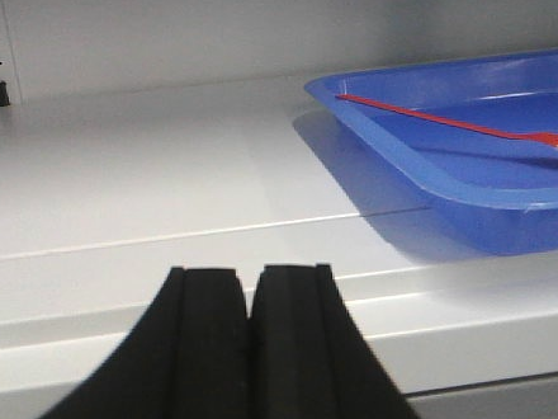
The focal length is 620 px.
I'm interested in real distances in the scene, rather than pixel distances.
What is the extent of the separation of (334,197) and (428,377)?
11.5 centimetres

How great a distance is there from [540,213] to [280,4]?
436 millimetres

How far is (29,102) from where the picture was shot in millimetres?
583

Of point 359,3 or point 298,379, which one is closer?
point 298,379

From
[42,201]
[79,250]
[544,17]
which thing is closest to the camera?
[79,250]

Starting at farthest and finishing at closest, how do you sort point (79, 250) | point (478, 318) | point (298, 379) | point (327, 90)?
point (327, 90)
point (79, 250)
point (478, 318)
point (298, 379)

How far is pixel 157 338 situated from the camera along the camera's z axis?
92 mm

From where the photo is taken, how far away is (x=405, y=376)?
0.217 metres

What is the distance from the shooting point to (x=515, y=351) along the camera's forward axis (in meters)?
0.218

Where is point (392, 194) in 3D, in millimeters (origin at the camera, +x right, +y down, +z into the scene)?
(55, -7, 308)

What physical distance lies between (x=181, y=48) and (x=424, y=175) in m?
0.408

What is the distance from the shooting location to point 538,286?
23.4cm

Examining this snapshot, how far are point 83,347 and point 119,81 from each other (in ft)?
1.396

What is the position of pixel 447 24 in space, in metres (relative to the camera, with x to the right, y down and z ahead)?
(0.170, -0.187, 0.629)

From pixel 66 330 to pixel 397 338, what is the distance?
0.375 feet

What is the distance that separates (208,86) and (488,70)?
26.0cm

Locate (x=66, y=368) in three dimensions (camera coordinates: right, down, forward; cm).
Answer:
(-6.9, 5.1, 20.6)

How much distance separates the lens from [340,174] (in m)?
0.339

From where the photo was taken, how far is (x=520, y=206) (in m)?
0.213

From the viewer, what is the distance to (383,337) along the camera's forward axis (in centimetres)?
21.5

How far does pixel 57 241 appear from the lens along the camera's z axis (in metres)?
0.289

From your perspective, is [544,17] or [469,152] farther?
[544,17]
